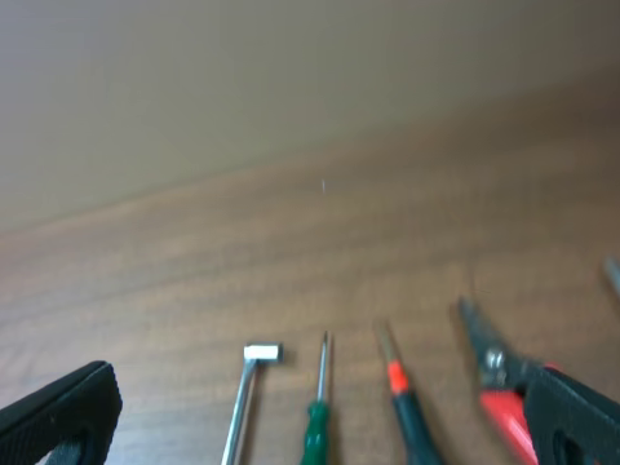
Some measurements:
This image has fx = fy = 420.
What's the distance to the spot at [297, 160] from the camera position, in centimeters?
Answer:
Approximately 61.0 centimeters.
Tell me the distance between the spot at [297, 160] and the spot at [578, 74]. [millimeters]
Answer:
I get 398 millimeters.
